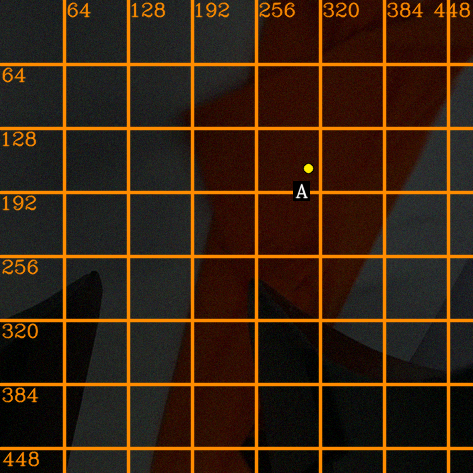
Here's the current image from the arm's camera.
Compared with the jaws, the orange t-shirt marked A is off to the right.
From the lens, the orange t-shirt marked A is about 0.265 m away.
